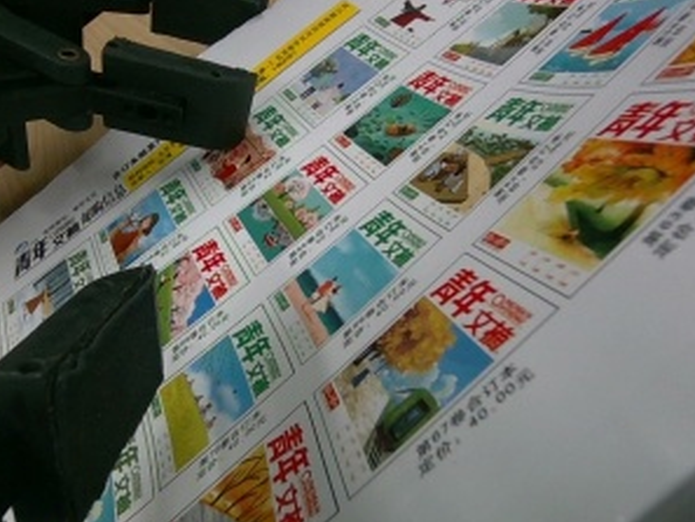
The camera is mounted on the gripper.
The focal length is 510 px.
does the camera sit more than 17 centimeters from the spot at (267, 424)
no
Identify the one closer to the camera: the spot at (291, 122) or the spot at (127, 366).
the spot at (127, 366)
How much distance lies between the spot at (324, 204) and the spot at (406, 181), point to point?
about 2.1 centimeters
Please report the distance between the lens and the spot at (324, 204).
about 12.6 centimeters
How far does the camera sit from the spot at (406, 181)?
about 12.0 centimeters
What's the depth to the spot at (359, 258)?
about 11.4 centimeters
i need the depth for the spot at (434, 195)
about 11.4 centimeters
